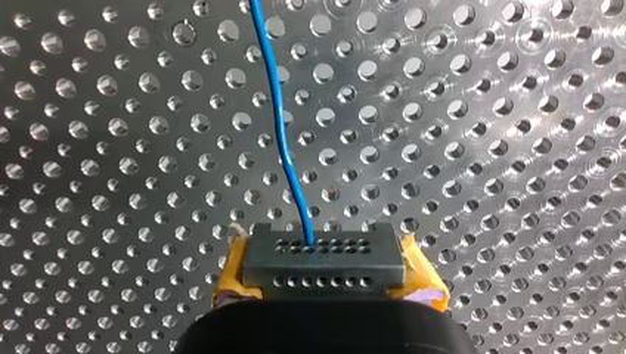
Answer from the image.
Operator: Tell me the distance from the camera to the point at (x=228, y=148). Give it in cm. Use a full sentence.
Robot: The camera depth at the point at (x=228, y=148) is 21.7cm.
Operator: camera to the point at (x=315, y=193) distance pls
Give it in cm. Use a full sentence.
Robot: The distance from the camera to the point at (x=315, y=193) is 22.6cm.
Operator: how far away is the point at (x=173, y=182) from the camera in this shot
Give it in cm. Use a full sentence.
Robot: Relative to the camera, the point at (x=173, y=182) sits at a depth of 22.7cm.
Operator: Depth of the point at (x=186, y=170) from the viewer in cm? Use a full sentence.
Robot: The camera depth at the point at (x=186, y=170) is 22.3cm.
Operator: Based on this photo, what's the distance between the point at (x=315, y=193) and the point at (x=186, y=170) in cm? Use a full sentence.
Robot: Measured in 3D, the distance from the point at (x=315, y=193) to the point at (x=186, y=170) is 6.6cm.
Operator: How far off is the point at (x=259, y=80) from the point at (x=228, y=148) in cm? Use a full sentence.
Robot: The straight-line distance between the point at (x=228, y=148) and the point at (x=259, y=80) is 3.7cm.
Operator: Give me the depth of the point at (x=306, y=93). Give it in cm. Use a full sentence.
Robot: Measured from the camera, the point at (x=306, y=93) is 20.5cm away.
